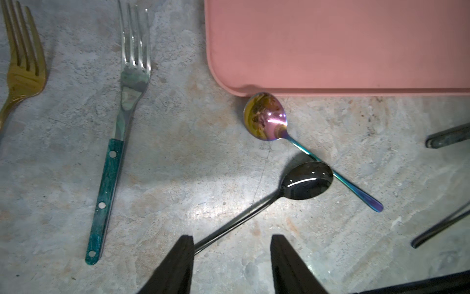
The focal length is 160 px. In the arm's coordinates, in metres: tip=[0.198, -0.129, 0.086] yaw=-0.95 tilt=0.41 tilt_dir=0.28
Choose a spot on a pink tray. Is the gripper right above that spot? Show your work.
Pink tray: pixel (284, 47)
Spot straight below the gripper: (221, 193)
Error right in the picture ~ 0.065 m
Error up in the picture ~ 0.139 m
Picture right, in the arm's axes = (cos(yaw), sin(yaw)) = (cos(-0.95), sin(-0.95)) = (0.582, -0.813)
Picture up, in the arm's axes = (-sin(yaw), cos(yaw)) = (0.813, 0.582)
Move = error right * picture right + error up * picture up = 0.065 * (0.582, -0.813) + 0.139 * (0.813, 0.582) = (0.151, 0.028) m
Goal = tip + move = (0.198, -0.129) + (0.151, 0.028) = (0.349, -0.101) m
Distance to move = sqrt(0.151**2 + 0.028**2) = 0.154 m
Lined up (within 0.02 m)? 0.154 >= 0.02, so no
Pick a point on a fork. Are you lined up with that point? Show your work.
Fork: pixel (134, 66)
Spot straight below the gripper: (221, 193)
Error right in the picture ~ -0.078 m
Error up in the picture ~ 0.116 m
Picture right, in the arm's axes = (cos(yaw), sin(yaw)) = (cos(-0.95), sin(-0.95)) = (0.582, -0.813)
Picture up, in the arm's axes = (-sin(yaw), cos(yaw)) = (0.813, 0.582)
Move = error right * picture right + error up * picture up = -0.078 * (0.582, -0.813) + 0.116 * (0.813, 0.582) = (0.049, 0.131) m
Goal = tip + move = (0.198, -0.129) + (0.049, 0.131) = (0.247, 0.002) m
Distance to move = sqrt(0.049**2 + 0.131**2) = 0.140 m
Lined up (within 0.02 m)? 0.140 >= 0.02, so no
